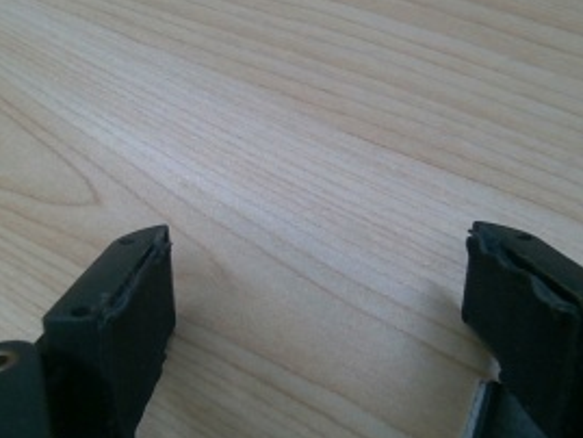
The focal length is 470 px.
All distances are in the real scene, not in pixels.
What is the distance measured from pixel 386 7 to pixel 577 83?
6.6cm

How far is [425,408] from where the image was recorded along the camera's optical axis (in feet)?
0.32

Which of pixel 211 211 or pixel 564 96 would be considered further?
pixel 564 96

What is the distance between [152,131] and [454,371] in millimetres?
100

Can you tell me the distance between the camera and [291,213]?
12.1 cm

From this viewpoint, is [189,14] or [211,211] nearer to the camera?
[211,211]

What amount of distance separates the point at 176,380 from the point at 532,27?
0.16m

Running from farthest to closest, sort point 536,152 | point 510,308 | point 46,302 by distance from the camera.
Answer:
1. point 536,152
2. point 46,302
3. point 510,308

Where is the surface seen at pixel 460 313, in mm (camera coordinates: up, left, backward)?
(-22, -39, -108)

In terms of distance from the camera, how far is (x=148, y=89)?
141 millimetres

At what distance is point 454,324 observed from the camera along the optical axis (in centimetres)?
10.7

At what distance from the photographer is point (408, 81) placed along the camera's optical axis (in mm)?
145

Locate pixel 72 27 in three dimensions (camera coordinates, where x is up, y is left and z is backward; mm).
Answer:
(64, 74, -156)

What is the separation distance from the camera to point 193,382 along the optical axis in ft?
0.33

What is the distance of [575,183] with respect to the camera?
0.418 ft

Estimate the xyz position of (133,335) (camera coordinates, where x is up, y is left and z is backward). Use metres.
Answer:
(-0.017, 0.023, -0.069)

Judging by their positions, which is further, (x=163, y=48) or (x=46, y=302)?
(x=163, y=48)

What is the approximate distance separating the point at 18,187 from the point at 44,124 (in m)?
0.02

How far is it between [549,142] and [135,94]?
0.397 ft

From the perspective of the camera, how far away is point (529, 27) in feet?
0.52

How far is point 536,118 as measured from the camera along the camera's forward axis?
0.456 ft

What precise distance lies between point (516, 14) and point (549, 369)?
0.14 m

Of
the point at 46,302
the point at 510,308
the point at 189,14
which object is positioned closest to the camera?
the point at 510,308
